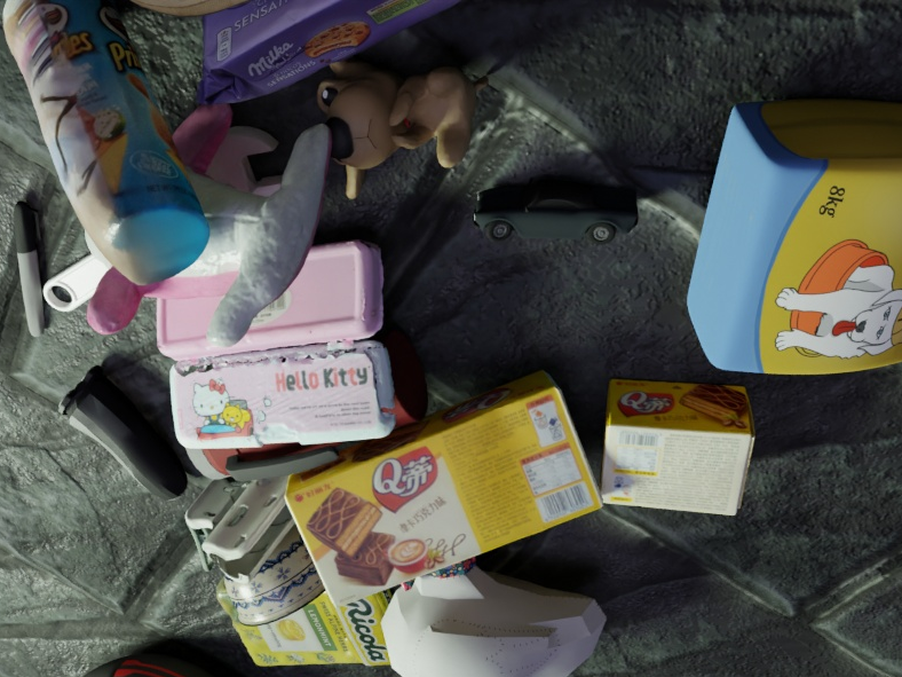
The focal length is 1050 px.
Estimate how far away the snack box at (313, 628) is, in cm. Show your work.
Opposite edges: (216, 597), (386, 608)
Physical size across the view ≈ 17.7 cm
Size in pixels = √((386 - 216)² + (608 - 597)²) = 170 px
Depth = focal length × physical size / size in pixels = 1050 × 17.7 / 170 = 109.3 cm
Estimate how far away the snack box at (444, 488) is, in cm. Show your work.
Opposite edges: (303, 540), (576, 432)
Physical size across the view ≈ 23.7 cm
Size in pixels = √((576 - 303)² + (540 - 432)²) = 294 px
Depth = focal length × physical size / size in pixels = 1050 × 23.7 / 294 = 84.6 cm
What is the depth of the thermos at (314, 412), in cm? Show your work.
Opposite edges: (174, 427), (426, 387)
Physical size across the view ≈ 21.2 cm
Size in pixels = √((426 - 174)² + (427 - 387)²) = 255 px
Depth = focal length × physical size / size in pixels = 1050 × 21.2 / 255 = 87.3 cm
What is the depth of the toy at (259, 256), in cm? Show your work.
Opposite edges: (91, 326), (344, 123)
Physical size across the view ≈ 22.9 cm
Size in pixels = √((344 - 91)² + (326 - 123)²) = 324 px
Depth = focal length × physical size / size in pixels = 1050 × 22.9 / 324 = 74.2 cm
